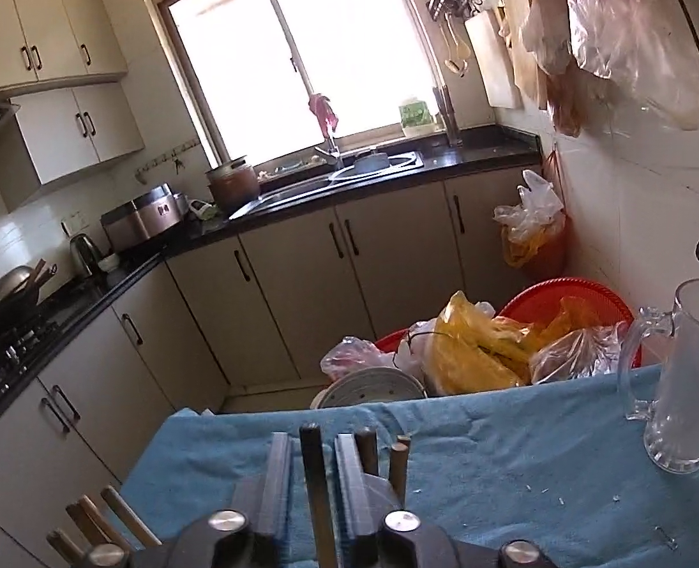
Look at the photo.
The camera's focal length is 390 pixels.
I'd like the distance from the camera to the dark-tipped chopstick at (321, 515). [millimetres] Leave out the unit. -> 100
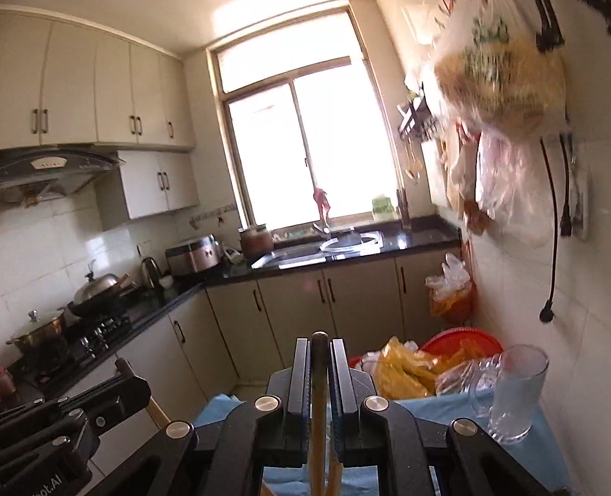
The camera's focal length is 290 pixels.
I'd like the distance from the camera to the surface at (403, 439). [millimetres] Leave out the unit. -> 57
